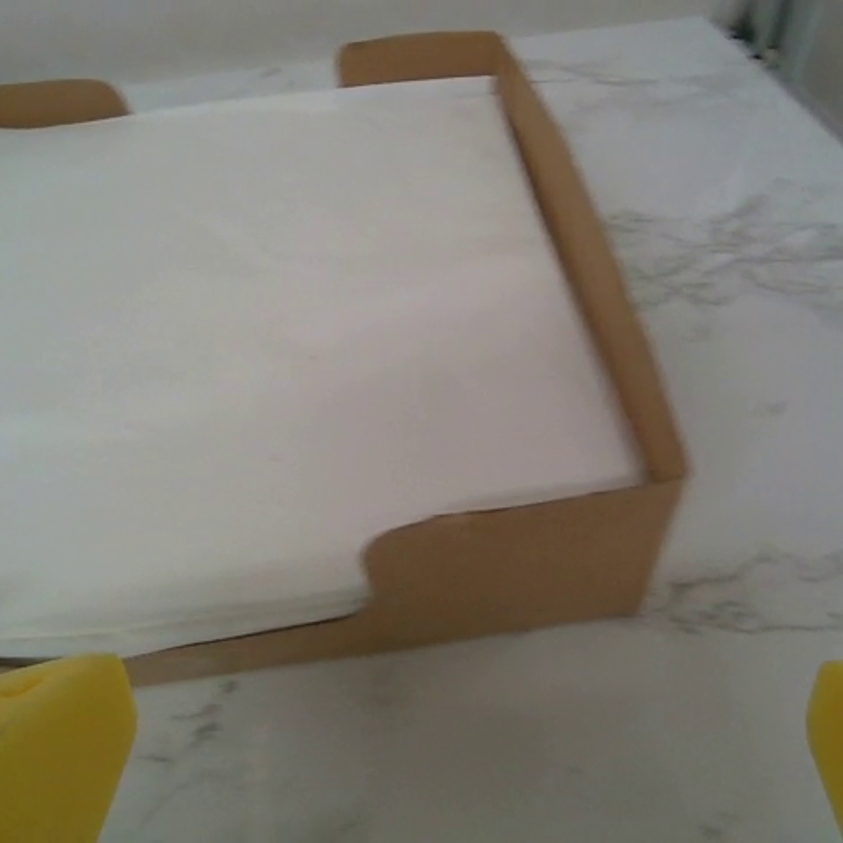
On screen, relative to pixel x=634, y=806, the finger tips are higher.
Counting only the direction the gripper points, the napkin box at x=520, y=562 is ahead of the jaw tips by 4.7 centimeters.
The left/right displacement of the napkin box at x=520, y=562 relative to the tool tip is 1.0 centimeters to the right.
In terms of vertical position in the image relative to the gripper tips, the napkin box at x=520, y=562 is further up.
